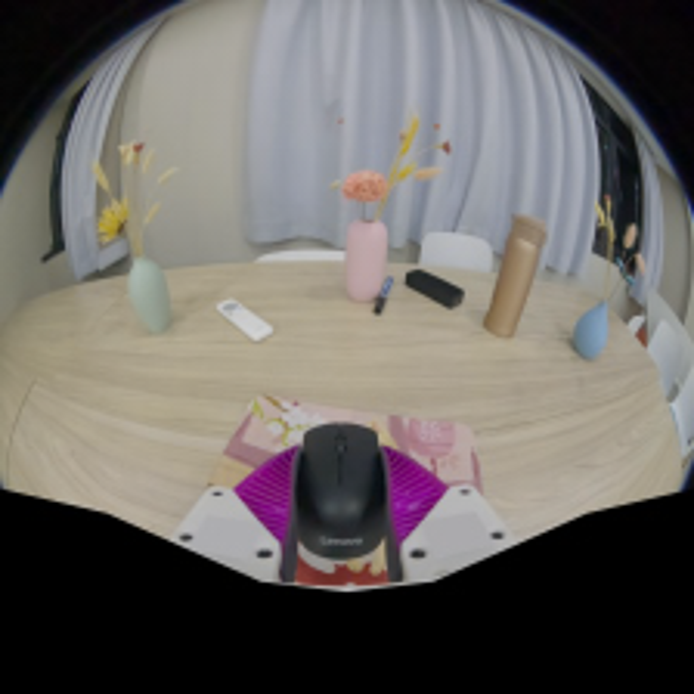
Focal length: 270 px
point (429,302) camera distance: 512 millimetres
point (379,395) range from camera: 318 millimetres
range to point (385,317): 455 millimetres
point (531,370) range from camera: 363 millimetres
